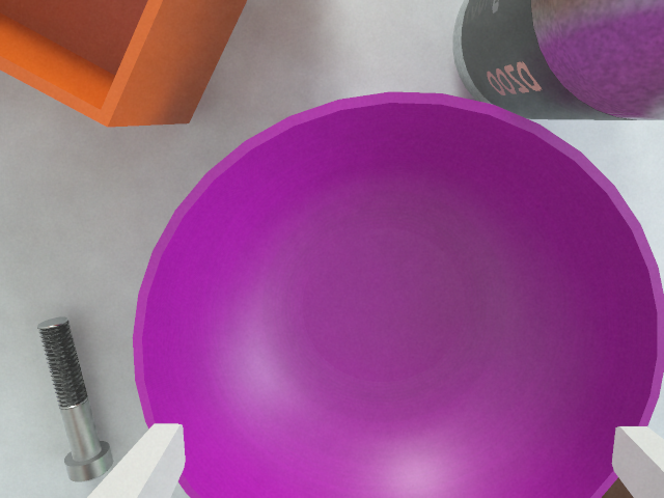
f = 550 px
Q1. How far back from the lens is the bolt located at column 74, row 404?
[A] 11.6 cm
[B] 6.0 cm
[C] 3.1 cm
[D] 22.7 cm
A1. D

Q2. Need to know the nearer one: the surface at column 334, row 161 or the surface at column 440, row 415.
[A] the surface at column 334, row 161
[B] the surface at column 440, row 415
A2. A

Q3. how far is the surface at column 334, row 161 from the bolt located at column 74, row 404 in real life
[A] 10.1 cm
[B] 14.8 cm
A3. B

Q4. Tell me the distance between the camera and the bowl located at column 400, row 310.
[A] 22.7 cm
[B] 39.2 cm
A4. A

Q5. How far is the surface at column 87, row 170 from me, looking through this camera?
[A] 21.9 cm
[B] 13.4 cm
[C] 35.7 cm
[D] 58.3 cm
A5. A

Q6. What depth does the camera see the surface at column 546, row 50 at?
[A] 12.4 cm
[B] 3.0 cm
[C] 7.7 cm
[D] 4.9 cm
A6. A

